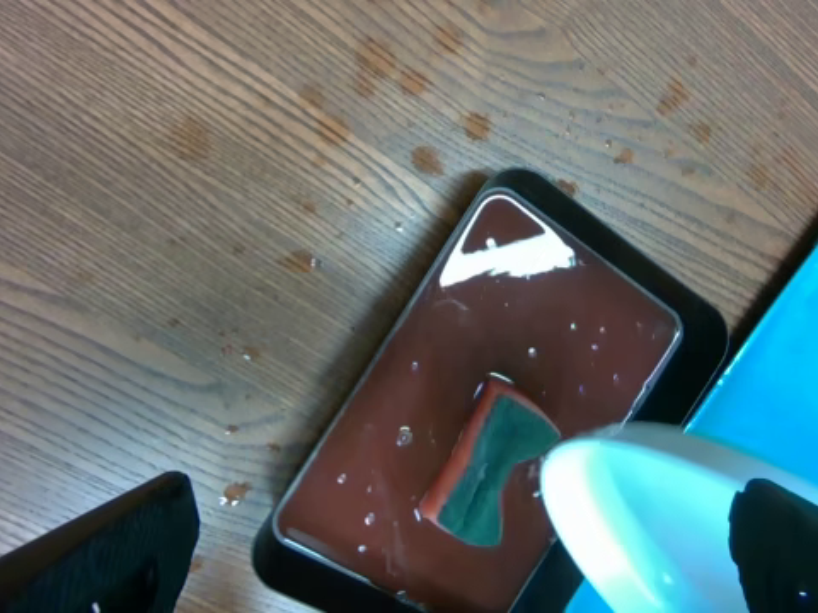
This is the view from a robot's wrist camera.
If the gripper were to line up with the black tray near (302, 513), would it shift left or right? -> left
fingertips to the black tray near (302, 513), forward component along the approach axis only? Measure in centimetres. -> 17.2 centimeters
